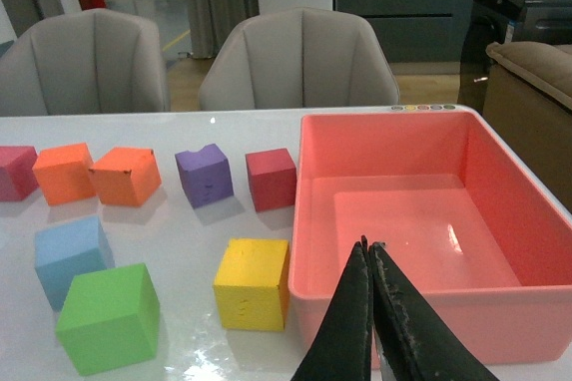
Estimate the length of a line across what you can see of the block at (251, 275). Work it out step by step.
Real size ≈ 8.5 cm
Endpoints: (251, 239), (251, 329)
Size in the image = 329 - 239 = 90 px
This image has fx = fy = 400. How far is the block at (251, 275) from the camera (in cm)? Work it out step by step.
Distance = focal length * real size / size in the image = 400 * 8.5 / 90 = 37.8 cm
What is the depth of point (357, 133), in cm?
57.8
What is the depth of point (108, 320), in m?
0.322
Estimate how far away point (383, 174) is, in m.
0.612
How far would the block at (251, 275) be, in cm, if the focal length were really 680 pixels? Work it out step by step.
Distance = focal length * real size / size in the image = 680 * 8.5 / 90 = 64.2 cm
